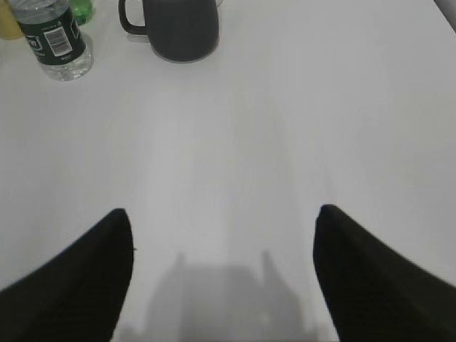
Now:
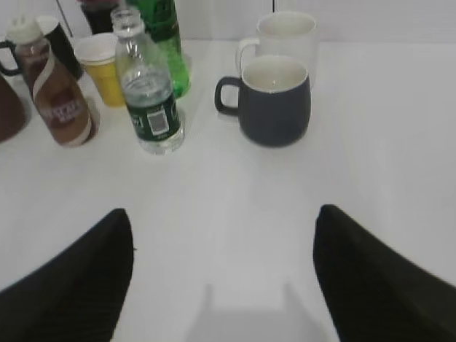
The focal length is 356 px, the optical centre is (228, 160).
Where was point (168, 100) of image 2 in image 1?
[65, 16]
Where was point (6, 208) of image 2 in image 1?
out of view
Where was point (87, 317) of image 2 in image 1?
on the gripper
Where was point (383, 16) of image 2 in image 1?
out of view
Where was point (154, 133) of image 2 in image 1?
[55, 54]
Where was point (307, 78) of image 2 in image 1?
out of view
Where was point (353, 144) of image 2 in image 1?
[263, 52]
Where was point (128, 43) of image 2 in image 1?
out of view
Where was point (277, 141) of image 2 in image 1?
[189, 55]
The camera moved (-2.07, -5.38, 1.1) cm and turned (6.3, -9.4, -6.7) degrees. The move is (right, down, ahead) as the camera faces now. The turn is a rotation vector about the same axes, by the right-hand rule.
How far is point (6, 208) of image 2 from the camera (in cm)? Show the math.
Same point in image 1: out of view, so can't triangulate
Depth ≈ 40.4 cm
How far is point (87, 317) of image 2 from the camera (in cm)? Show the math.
Same point in image 1: it moves with the camera, so can't triangulate
Depth ≈ 8.6 cm
